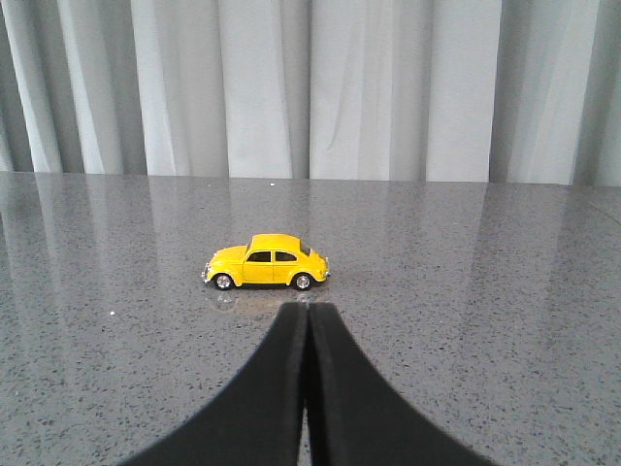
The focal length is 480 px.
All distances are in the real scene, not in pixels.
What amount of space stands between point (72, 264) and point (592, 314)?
0.455 m

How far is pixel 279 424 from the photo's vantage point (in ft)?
0.216

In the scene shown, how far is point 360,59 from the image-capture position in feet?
2.195

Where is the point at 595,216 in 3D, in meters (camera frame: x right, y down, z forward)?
(0.361, -0.006, 0.604)

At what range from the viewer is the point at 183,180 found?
73.1cm

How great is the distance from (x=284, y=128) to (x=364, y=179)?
0.478 feet

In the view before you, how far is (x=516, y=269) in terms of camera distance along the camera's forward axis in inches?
17.99

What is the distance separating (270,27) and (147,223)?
1.040 feet

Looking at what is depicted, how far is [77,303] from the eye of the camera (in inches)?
15.39

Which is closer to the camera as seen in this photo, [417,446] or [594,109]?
[417,446]

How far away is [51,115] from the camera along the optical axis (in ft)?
2.487

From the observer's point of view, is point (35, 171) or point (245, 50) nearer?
point (245, 50)

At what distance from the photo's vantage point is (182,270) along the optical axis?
17.68 inches

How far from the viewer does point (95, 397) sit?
0.943ft

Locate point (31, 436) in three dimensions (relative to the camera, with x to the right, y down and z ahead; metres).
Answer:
(-0.148, 0.115, 0.259)

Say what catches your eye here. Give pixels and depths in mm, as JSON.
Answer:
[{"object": "beetle", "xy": [265, 263], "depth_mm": 407}]

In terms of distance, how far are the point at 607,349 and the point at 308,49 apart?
0.530 metres

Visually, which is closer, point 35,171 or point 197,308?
point 197,308
